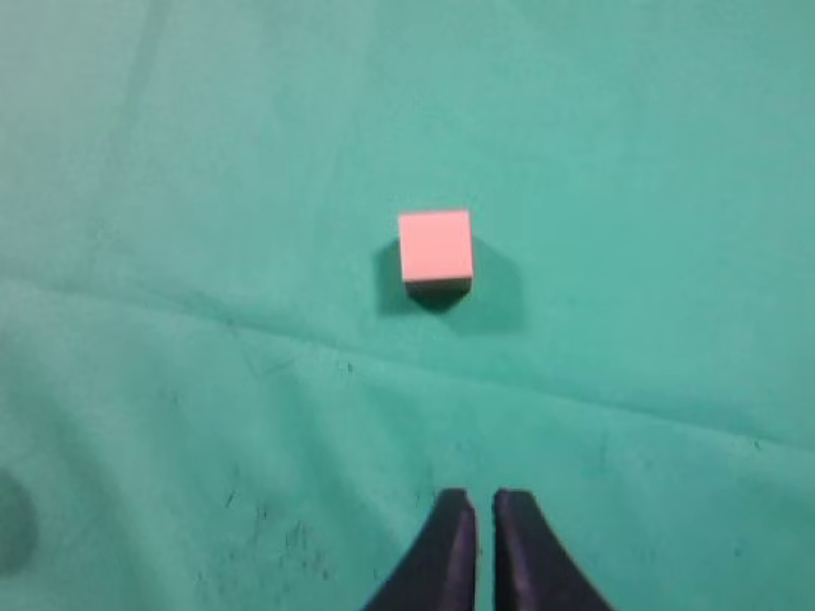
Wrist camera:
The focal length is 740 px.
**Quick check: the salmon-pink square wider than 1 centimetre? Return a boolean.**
True

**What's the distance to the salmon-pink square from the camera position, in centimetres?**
32.3

